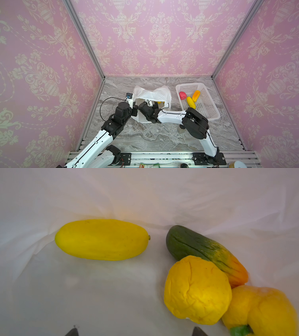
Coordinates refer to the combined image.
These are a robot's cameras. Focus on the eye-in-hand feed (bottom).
Input: With respect to the gripper, is the long yellow toy fruit at pixel (101, 239) located on the left or on the right? Answer in a sentence.
Output: With the gripper as reference, the long yellow toy fruit at pixel (101, 239) sits to the left.
